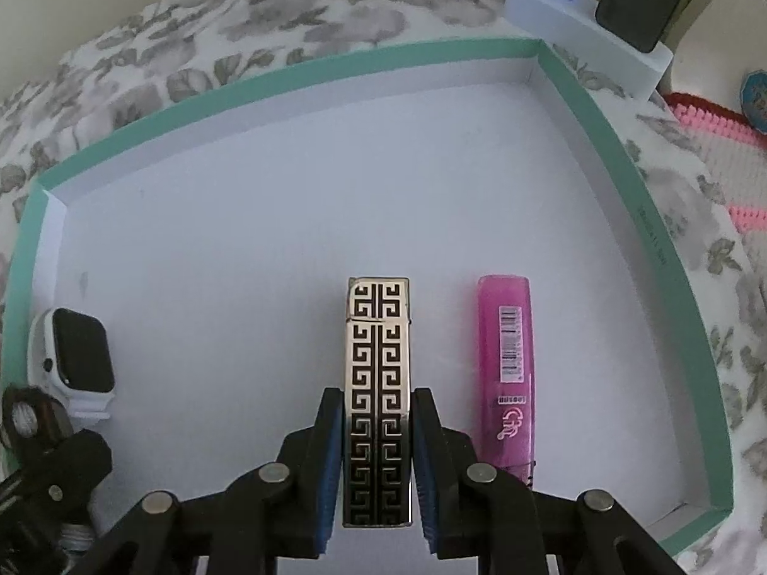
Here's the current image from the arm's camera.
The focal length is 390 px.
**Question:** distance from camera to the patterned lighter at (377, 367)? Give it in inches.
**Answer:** 4.6 inches

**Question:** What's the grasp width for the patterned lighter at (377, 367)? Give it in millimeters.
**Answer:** 19 millimeters

